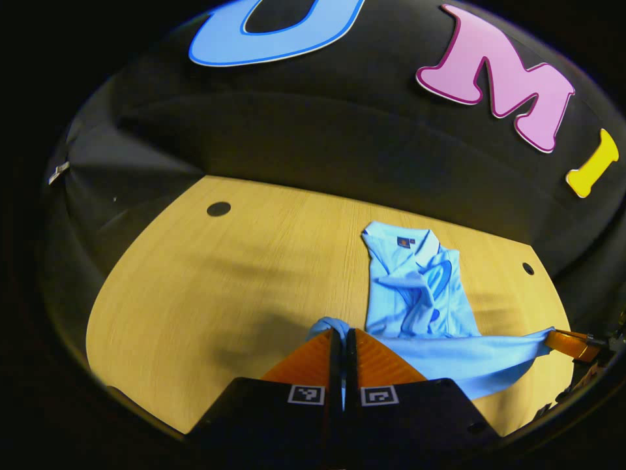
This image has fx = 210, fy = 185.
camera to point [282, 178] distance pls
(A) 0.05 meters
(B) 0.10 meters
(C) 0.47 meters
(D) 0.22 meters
C
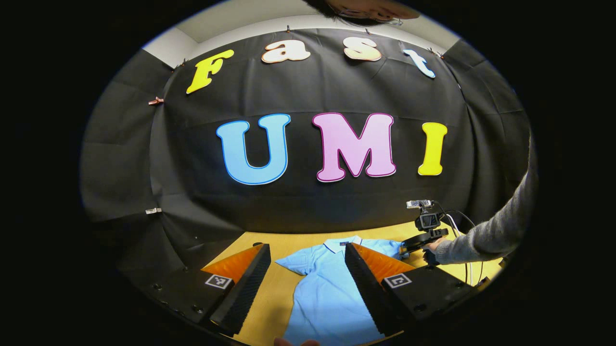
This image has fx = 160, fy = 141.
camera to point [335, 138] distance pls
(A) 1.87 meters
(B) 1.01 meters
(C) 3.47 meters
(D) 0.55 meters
D
